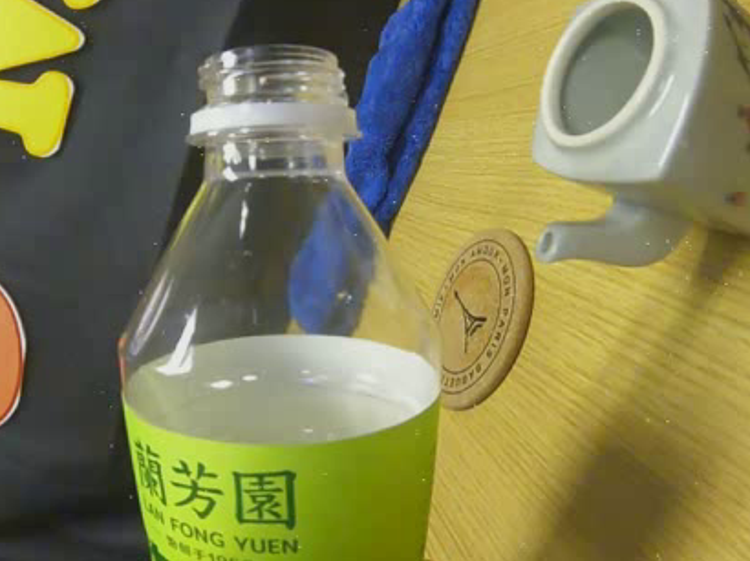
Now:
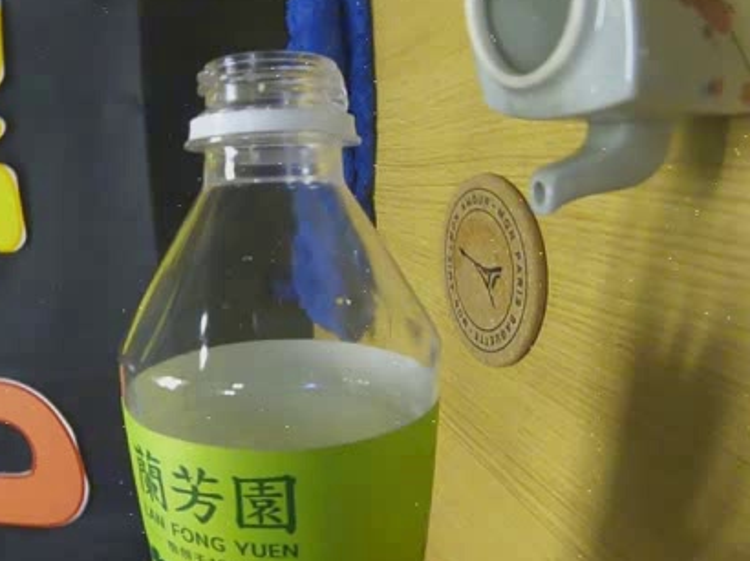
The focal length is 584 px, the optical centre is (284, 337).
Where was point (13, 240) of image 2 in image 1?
[46, 146]
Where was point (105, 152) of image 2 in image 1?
[166, 97]
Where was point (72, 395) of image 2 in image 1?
[39, 309]
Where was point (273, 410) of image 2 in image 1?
moved
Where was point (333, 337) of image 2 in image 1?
moved
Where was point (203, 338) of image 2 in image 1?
moved
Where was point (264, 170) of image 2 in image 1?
moved
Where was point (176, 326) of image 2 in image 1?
moved
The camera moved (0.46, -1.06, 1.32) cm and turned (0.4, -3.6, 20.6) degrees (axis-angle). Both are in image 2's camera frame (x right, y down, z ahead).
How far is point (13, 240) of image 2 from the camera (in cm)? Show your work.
In image 1: (46, 146)
Lens distortion: too large to triangulate
Depth by eye ~ 65.2 cm
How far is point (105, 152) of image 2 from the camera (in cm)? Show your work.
In image 1: (166, 97)
Lens distortion: too large to triangulate
Depth by eye ~ 62.8 cm
